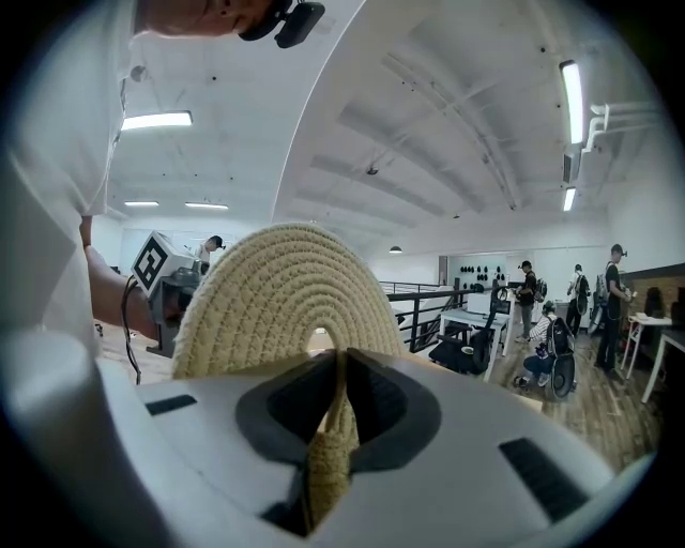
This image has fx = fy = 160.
depth check: point (x=398, y=298) beyond point (x=268, y=145)?
no
Is point (x=223, y=164) nearer to the camera than point (x=420, y=350), or the other way round?
point (x=420, y=350)
Relative to the camera, is point (x=468, y=355) nearer than point (x=267, y=155)?
yes
From where this photo was taken, how far away is point (x=217, y=194)? No need to be exact.
4.1 m
Point (x=223, y=164) and point (x=217, y=194): distance? No need to be exact.
1.6 m
